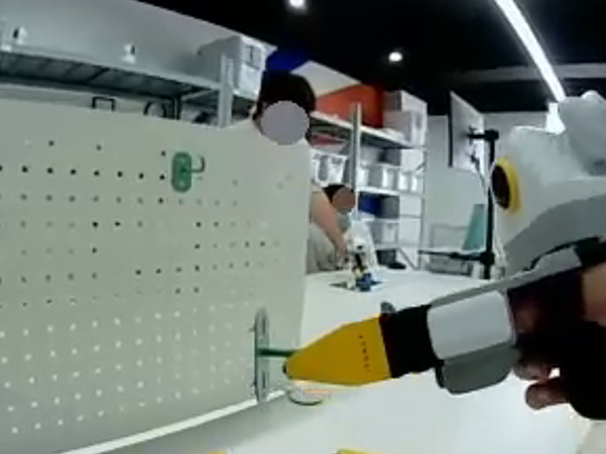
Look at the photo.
> If you measured straight from the spot at (384, 118) to the spot at (285, 207) with a ruler, what would you get? Report lengths in m. Roughly is fine.
4.8
> How far is the spot at (384, 118) from where the picture was taken? Report lengths in m. Roughly is fine.
5.1
> Can you tell how far the spot at (156, 38) is from the camera? Report lengths in m. Roughly is fine.
3.1
